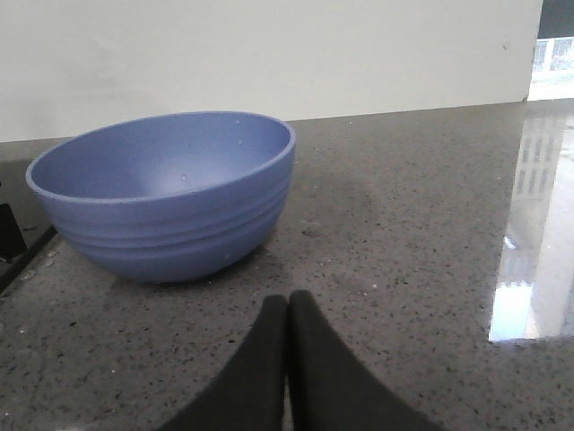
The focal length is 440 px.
Work out whether pixel (x=438, y=218) or pixel (x=368, y=57) is the more distant one.
Pixel (x=368, y=57).
What distance separates pixel (x=500, y=248) from the camera?
Approx. 26.9 centimeters.
How far off is pixel (x=223, y=116) from whoever took this picture?
Approx. 31.7 centimeters.
Is pixel (x=184, y=234) farther from the camera than pixel (x=421, y=30), or is it the other way around?
Pixel (x=421, y=30).
